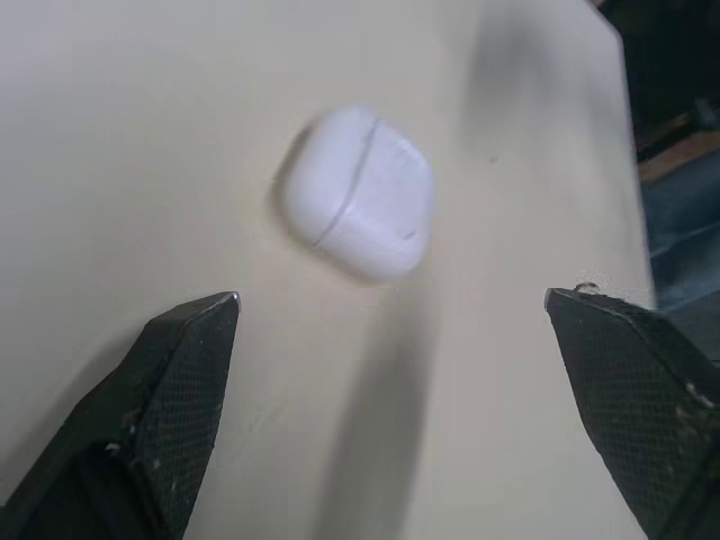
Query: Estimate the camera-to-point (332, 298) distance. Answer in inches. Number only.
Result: 5.0
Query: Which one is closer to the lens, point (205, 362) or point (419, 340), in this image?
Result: point (205, 362)
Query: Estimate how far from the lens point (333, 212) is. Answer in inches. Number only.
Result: 4.6
